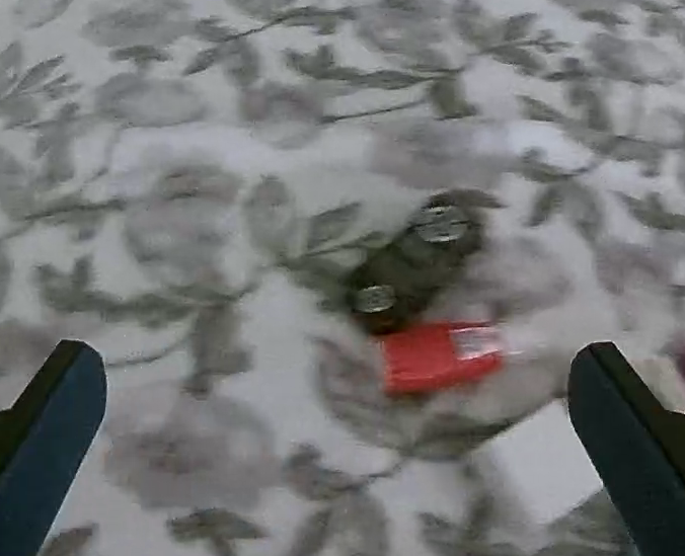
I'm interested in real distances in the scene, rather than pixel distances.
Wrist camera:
Query: Measure the straight-line distance from the point at (x=102, y=113) to the point at (x=11, y=505). Reply in plain English.
Result: ~28.9 centimeters
Query: depth of the point at (x=434, y=70)
Reply in plain English.
Result: 34.5 centimeters, roughly.
Query: When you look at this photo, can you tell me which of the two, the point at (x=11, y=505) or the point at (x=102, y=113), is positioned farther away from the camera that took it? Reply in plain English.
Result: The point at (x=102, y=113).
